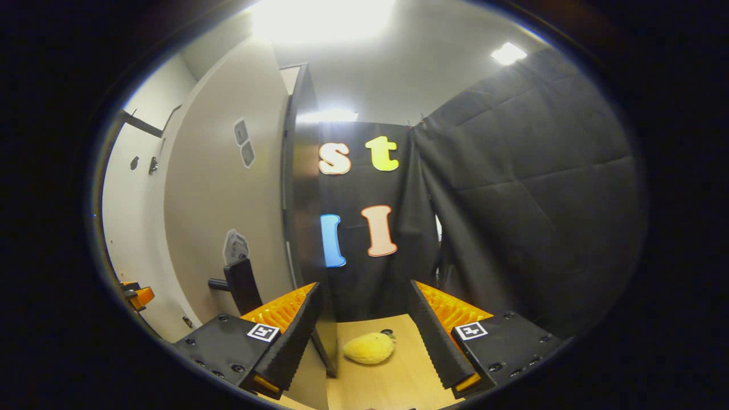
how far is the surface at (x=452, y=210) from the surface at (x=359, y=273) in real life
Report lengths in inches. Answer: 24.2 inches
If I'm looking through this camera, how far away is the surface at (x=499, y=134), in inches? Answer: 21.2 inches
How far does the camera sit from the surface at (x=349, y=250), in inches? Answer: 36.1 inches
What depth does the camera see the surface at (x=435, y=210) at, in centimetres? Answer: 101.7 centimetres
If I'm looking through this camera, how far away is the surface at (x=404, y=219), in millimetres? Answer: 1049 millimetres
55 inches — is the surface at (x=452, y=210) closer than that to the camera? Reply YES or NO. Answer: YES
